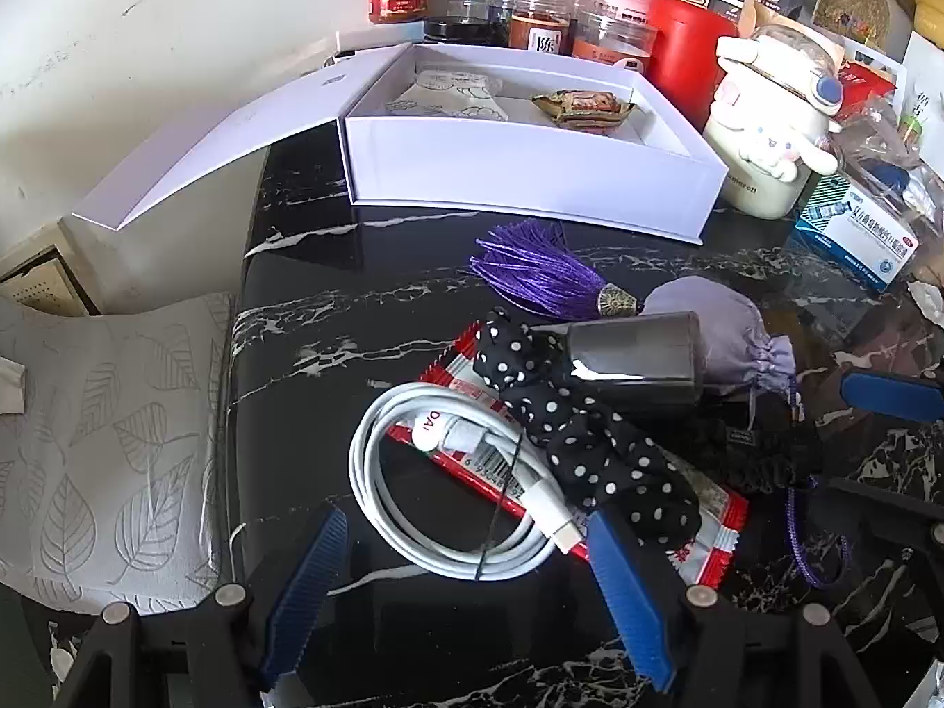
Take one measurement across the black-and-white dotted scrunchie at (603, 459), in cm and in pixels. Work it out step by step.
Real size ~ 2.6 cm
Edges: (550, 464), (610, 409)
Size in the image = sqrt((610 - 550)**2 + (464 - 409)**2) = 81 px
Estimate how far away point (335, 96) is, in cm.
21.7
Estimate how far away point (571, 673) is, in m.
0.115
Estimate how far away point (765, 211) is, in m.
0.260
